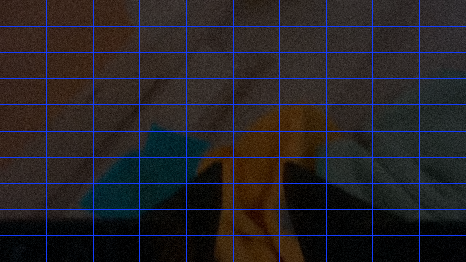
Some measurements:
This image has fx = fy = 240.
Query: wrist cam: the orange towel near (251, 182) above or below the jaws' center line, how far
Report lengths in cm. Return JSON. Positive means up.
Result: {"up_cm": -3.3}
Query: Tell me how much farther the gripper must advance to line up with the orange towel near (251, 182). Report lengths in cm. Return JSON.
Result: {"answer_cm": 4.7}
